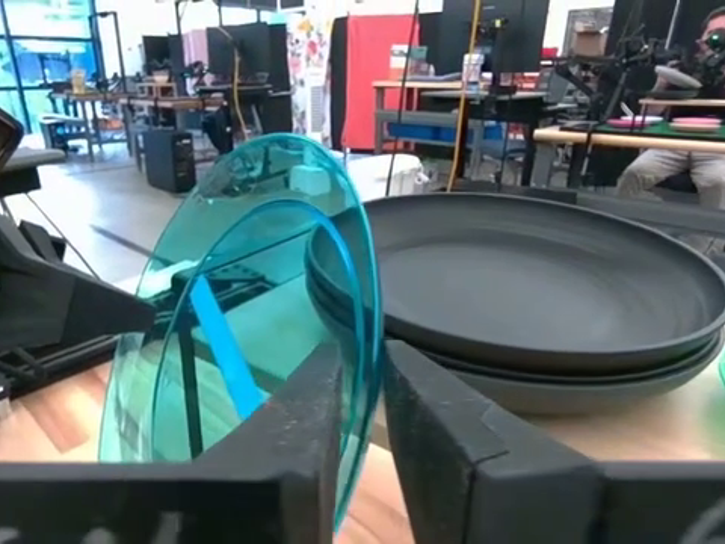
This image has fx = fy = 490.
Between the point at [419, 35] and the point at [571, 162], the nearer to the camera turns out to be the point at [571, 162].
When the point at [712, 238] and the point at [462, 352] are compared by distance to the camera, the closer is the point at [462, 352].
The point at [132, 151] has a depth from the camera of 18.3 feet.
